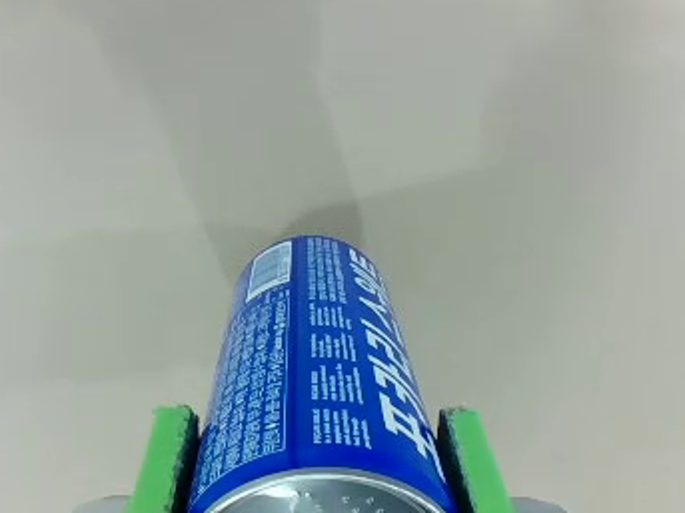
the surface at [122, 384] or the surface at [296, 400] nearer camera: the surface at [296, 400]
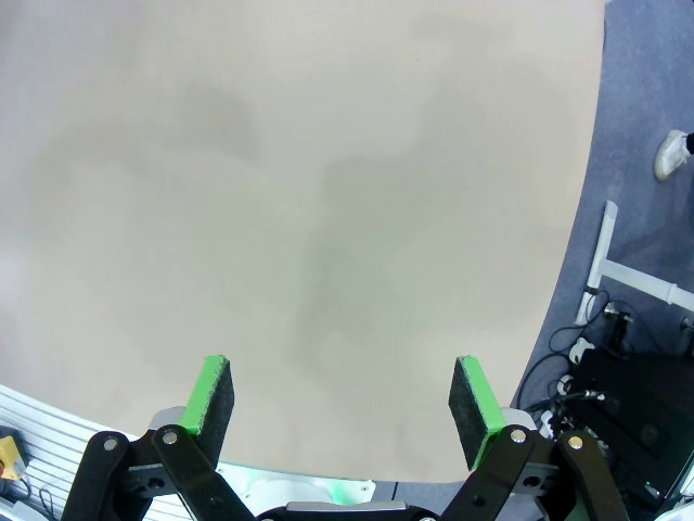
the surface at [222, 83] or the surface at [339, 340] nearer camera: the surface at [222, 83]
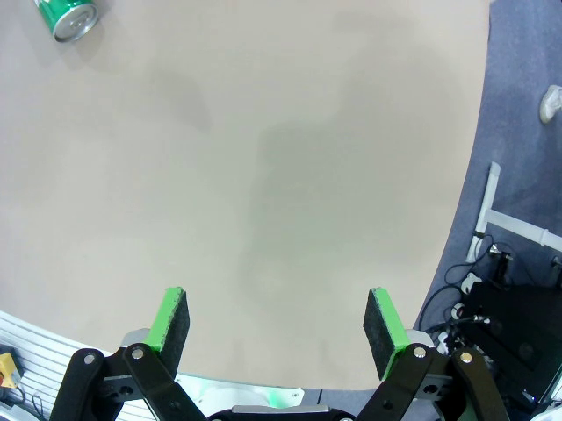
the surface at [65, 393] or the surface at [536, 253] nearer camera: the surface at [65, 393]
